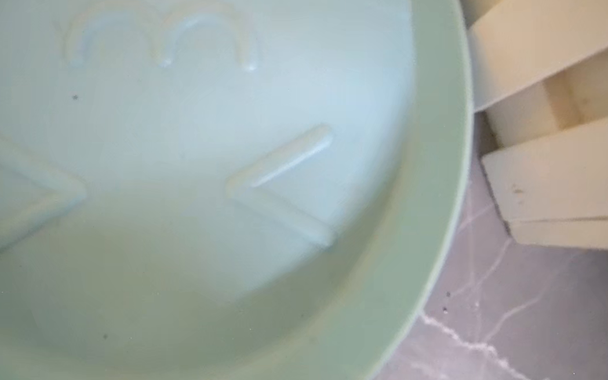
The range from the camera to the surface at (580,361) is 0.11 metres.
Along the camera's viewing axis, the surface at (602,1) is 0.08 metres out.
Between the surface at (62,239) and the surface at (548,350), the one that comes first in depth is the surface at (62,239).
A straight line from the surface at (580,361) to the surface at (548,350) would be 0.01 metres long.
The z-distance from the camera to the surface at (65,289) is 0.08 metres.
